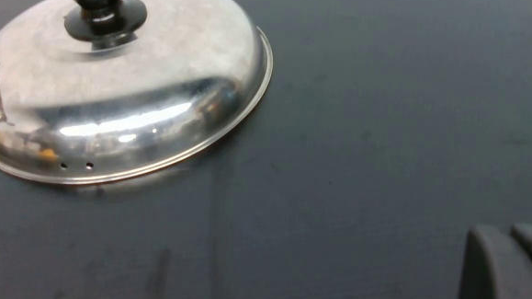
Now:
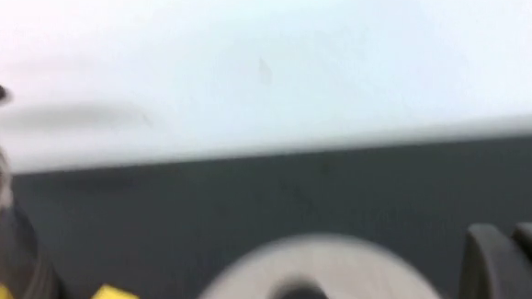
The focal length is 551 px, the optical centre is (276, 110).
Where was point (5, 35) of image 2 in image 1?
out of view
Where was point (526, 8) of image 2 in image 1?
out of view
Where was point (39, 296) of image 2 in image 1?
out of view
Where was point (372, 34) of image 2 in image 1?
out of view
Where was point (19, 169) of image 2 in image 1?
out of view
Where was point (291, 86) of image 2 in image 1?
out of view
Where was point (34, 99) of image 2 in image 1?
out of view
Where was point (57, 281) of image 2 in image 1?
out of view
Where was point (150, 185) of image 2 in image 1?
out of view
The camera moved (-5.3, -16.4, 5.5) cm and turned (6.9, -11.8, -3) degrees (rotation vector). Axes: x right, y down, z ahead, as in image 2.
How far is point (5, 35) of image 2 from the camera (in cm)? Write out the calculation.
Match in image 1: out of view, so can't triangulate
Depth by eye ≈ 52.9 cm
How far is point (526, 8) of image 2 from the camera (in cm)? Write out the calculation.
Match in image 1: out of view, so can't triangulate
Depth by eye ≈ 48.3 cm
